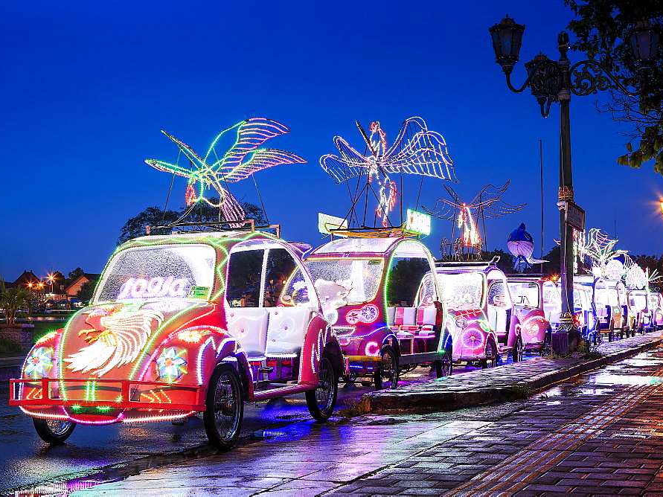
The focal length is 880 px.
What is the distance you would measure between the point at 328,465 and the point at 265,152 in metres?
6.66

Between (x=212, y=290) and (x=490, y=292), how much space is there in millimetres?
11843

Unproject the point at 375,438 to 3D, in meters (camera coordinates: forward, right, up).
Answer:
(9.49, 0.47, -2.05)

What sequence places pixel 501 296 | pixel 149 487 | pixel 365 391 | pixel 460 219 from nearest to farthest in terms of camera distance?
pixel 149 487 < pixel 365 391 < pixel 501 296 < pixel 460 219

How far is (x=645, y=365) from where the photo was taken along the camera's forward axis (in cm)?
1972

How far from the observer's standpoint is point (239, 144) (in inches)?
527

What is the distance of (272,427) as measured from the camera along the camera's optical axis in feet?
35.7

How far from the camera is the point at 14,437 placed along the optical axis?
32.8 feet

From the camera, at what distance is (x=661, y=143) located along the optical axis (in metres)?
10.7

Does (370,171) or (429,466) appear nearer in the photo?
(429,466)

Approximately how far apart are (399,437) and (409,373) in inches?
394

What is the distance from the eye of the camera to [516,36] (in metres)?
16.2

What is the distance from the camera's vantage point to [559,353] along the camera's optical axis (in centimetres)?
1990

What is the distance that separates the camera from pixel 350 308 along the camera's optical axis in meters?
14.7

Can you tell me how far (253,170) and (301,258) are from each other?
245 centimetres

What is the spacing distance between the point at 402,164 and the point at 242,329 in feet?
35.3

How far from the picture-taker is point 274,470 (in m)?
7.55

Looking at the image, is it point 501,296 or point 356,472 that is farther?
point 501,296

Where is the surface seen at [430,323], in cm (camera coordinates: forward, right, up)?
(1671, 188, -142)

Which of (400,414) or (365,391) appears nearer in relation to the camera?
(400,414)

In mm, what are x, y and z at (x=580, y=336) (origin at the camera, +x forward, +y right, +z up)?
(21152, 5995, -2121)

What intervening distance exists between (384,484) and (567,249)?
13.8 m

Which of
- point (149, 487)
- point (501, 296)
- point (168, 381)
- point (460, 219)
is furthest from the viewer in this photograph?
point (460, 219)
